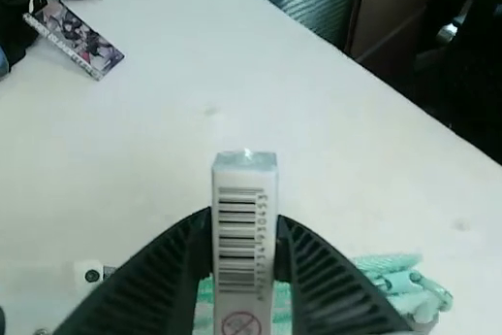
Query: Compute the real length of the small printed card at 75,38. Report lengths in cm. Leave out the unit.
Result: 9.4
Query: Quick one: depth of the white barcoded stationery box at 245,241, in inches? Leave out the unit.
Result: 4.9
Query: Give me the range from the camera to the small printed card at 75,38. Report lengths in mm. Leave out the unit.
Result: 473
